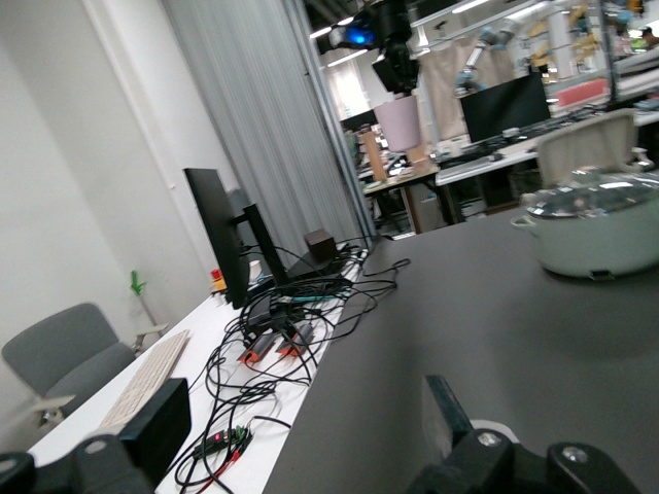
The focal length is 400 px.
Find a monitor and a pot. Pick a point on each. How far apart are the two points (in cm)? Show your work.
Monitor: at (516, 103), depth ≈ 269.8 cm
Pot: at (593, 225), depth ≈ 70.4 cm
Difference in the image plane ≈ 124.2 cm
Depth difference = 269.8 − 70.4 = 199.4 cm
Distance = √(difference in the image plane² + depth difference²) = √(124.2² + 199.4²) = 234.9 cm
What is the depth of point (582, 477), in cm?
9.0
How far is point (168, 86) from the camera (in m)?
2.40
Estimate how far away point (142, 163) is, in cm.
230.5
